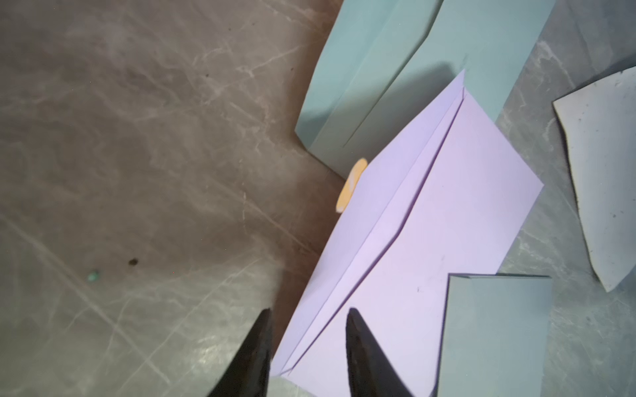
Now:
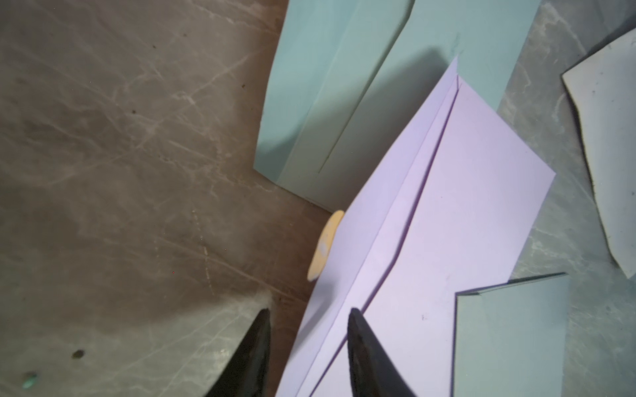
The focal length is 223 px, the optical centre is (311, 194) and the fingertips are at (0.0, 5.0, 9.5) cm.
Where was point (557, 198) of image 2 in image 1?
[544, 207]
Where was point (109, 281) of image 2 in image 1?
[166, 206]
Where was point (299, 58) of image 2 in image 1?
[339, 53]
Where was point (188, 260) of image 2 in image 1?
[230, 201]
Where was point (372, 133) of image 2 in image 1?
[389, 123]
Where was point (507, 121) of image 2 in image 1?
[504, 133]
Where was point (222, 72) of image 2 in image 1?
[277, 56]
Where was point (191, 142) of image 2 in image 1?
[247, 106]
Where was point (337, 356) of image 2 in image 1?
[338, 311]
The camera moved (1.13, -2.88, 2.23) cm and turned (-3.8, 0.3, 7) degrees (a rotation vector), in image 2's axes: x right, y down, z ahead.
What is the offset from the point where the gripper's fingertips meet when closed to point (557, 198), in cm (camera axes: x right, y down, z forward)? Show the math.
Match in image 1: (544, 207)
Lens distortion: small
Corrected for the turn = (544, 207) rotated by (3.8, -0.3, -7) degrees = (541, 164)
Shift in y = 164 - 198 = -34 px
Pixels from centre = 164 - 194 = -30 px
Depth = (focal length × move down - pixels from centre × move ahead) / shift = (223 × (-2.88) - (-30) × 2.23) / (-34) = (-642.24 - (-66.9)) / (-34) = -575.34 / (-34) = 16.9 cm
Right of the camera = (x - centre x) × depth / focal length = (557 - 311) × 16.9 / 223 = 18.6 cm
Down from the camera = (y - centre y) × depth / focal length = (198 - 194) × 16.9 / 223 = 0.3 cm
From the fingertips = (right, down, depth) - fingertips = (18.6, 0.3, 16.9) - (0.0, 5.0, 9.5) = (18.6, -4.7, 7.4) cm
If I closed now, would that point be between the fingertips? no
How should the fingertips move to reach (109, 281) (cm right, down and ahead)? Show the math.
Match in image 1: (166, 206)
Lens distortion: small
Corrected for the turn = (166, 206) rotated by (3.8, -0.3, -7) degrees = (167, 209)
Shift in y = 209 - 281 = -72 px
Pixels from centre = 209 - 194 = 15 px
Depth = (focal length × move down - pixels from centre × move ahead) / shift = (223 × (-2.88) - 15 × 2.23) / (-72) = (-642.24 - 33.45) / (-72) = -675.69 / (-72) = 9.4 cm
Right of the camera ≈ -8.5 cm
Down from the camera ≈ 3.4 cm
From the fingertips = (right, down, depth) - fingertips = (-8.5, 3.4, 9.4) - (0.0, 5.0, 9.5) = (-8.5, -1.6, -0.1) cm
If I closed now, would that point be between the fingertips? no
